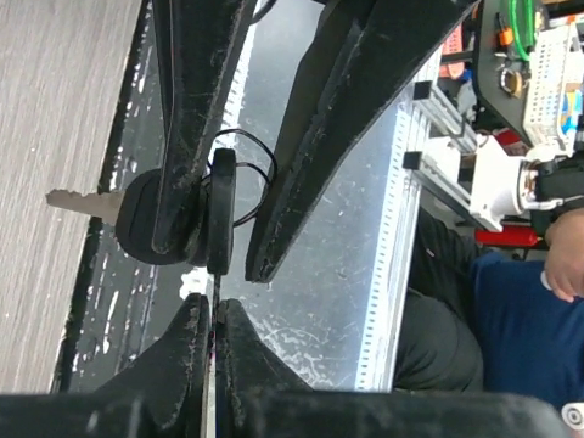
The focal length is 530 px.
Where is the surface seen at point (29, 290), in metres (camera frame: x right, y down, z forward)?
(-0.183, 0.050, 0.344)

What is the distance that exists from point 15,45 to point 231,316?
307 millimetres

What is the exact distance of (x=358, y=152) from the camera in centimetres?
72.1

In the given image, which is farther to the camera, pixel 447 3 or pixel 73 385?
pixel 73 385

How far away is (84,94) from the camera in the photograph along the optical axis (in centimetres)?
37.7

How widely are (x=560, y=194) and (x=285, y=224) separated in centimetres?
100.0

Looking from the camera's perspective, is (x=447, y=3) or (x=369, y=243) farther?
(x=369, y=243)

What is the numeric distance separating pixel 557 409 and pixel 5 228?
910mm

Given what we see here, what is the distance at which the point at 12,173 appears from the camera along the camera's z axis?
0.333 metres

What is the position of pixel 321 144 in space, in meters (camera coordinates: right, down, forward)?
(0.005, -0.015, 0.106)

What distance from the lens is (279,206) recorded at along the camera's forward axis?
11.5cm

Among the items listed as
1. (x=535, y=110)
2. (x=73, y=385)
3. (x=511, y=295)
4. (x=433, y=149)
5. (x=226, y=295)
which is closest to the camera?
(x=73, y=385)

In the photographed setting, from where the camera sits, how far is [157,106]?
0.436 m

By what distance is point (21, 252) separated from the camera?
13.31 inches

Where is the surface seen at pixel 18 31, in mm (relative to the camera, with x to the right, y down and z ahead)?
(-183, -127, 335)

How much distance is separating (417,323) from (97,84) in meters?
0.683

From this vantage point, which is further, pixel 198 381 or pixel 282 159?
pixel 282 159

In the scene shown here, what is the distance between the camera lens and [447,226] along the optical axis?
1206 mm

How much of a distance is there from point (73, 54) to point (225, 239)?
1.037 feet

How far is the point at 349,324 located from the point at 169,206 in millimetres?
628

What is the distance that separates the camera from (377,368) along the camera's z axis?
0.790m

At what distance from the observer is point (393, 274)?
2.710ft

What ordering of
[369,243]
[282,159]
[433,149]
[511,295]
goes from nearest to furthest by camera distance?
[282,159] → [369,243] → [433,149] → [511,295]
